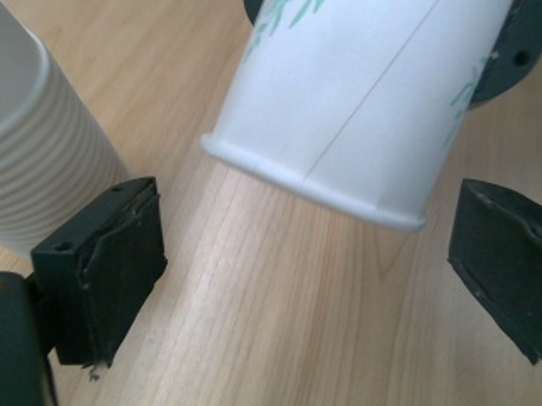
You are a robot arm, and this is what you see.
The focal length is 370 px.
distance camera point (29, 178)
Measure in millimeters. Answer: Estimated at 141 millimeters.
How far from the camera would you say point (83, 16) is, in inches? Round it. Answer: The depth is 12 inches.
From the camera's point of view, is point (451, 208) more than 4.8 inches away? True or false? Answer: True.
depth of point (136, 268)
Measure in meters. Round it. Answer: The depth is 0.09 meters.
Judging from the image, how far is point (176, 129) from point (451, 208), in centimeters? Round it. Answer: I'd say 18 centimeters.
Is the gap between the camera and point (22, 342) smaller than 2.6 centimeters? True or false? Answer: False.
